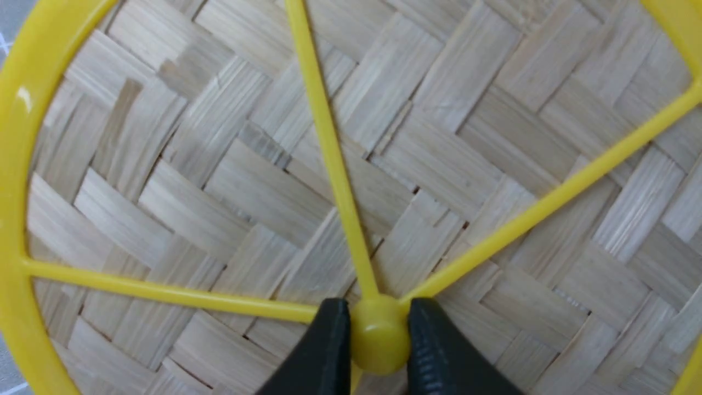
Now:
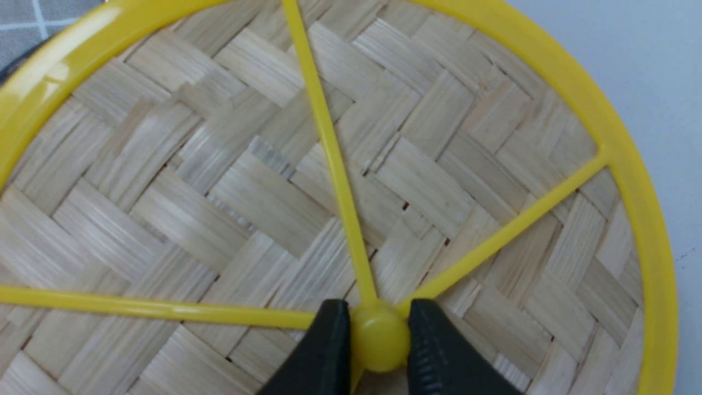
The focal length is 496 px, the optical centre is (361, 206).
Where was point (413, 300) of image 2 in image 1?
on the gripper
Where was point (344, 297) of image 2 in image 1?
moved
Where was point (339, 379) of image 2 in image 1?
on the gripper
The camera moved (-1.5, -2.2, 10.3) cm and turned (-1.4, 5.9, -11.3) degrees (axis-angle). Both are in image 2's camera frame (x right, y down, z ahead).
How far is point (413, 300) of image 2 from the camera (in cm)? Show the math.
Same point in image 1: it moves with the camera, so can't triangulate
Depth ≈ 11.2 cm
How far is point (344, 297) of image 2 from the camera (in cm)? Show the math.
Same point in image 1: it moved, so can't triangulate
Depth ≈ 11.7 cm
